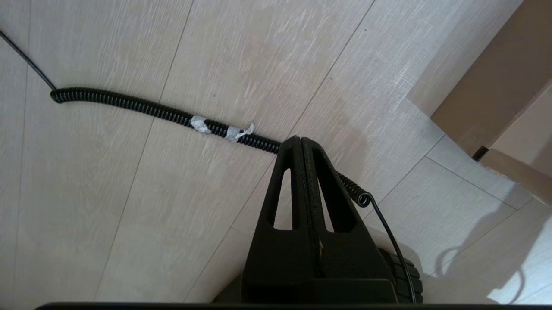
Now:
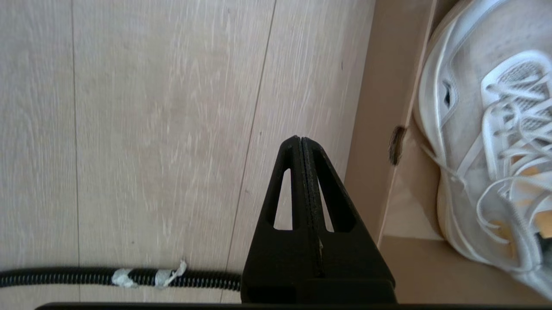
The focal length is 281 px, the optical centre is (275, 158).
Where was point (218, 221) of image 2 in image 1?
[296, 98]
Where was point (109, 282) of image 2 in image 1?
[187, 123]
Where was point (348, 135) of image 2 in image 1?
[435, 56]
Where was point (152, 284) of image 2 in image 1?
[223, 135]
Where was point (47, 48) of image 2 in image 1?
out of view
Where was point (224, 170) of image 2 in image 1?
[320, 53]
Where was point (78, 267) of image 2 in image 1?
[158, 104]
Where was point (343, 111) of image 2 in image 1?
[441, 32]
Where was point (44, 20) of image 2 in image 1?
out of view
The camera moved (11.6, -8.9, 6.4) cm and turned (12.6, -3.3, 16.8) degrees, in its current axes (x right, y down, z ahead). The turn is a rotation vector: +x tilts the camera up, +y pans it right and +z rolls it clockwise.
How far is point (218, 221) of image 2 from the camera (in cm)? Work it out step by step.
Same point in image 1: (296, 98)
Lens distortion: small
With the camera's turn undone = (296, 98) rotated by (-12.6, 3.3, -16.8) degrees = (302, 154)
Disparity in x = 302 - 218 = 84 px
Pixels from centre = 302 - 275 = 27 px
Depth = (focal length * move right - pixels from centre * move ahead) / disparity = (281 * 11.6 - 27 * 6.4) / 84 = (3259.6 - 172.8) / 84 = 3086.8 / 84 = 36.7 cm
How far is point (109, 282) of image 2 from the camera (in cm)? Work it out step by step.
Same point in image 1: (187, 123)
Lens distortion: small
With the camera's turn undone = (187, 123) rotated by (-12.6, 3.3, -16.8) degrees = (207, 209)
Disparity in x = 207 - 109 = 98 px
Pixels from centre = 207 - 275 = -68 px
Depth = (focal length * move right - pixels from centre * move ahead) / disparity = (281 * 11.6 - (-68) * 6.4) / 98 = (3259.6 - (-435.2)) / 98 = 3694.8 / 98 = 37.7 cm
